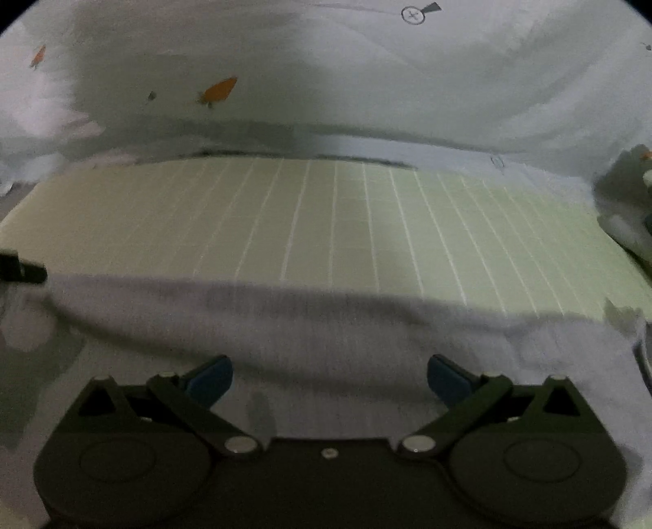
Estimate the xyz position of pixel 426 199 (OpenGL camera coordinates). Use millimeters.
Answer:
(115, 103, -358)

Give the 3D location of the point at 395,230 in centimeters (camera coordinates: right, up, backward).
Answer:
(6.3, 5.2, -30.4)

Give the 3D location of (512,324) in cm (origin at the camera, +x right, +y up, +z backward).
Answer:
(15.2, -3.7, -22.3)

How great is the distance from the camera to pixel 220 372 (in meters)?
0.11

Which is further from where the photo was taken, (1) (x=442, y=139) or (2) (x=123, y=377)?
(1) (x=442, y=139)

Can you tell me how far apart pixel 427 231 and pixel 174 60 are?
0.40 metres

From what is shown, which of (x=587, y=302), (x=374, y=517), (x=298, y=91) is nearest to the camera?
(x=374, y=517)

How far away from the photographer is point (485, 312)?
23.1cm

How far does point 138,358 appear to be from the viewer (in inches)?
6.79

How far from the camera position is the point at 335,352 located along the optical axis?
195mm

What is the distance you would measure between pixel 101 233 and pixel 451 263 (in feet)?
1.28

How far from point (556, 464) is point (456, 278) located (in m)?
0.23

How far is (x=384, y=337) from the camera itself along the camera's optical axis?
20.7 centimetres

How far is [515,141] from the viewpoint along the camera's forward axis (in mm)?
388

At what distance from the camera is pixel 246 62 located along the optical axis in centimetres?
29.5

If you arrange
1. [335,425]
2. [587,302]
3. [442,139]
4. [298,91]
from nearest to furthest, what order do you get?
[335,425] < [587,302] < [298,91] < [442,139]

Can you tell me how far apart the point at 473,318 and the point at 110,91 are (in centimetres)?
59.3

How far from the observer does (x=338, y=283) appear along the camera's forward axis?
24.6 centimetres

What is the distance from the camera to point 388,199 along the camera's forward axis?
1.145ft

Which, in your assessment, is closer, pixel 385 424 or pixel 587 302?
pixel 385 424

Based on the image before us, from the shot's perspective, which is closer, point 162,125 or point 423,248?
point 423,248

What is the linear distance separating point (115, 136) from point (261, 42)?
0.32m

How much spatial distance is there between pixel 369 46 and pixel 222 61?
0.612ft
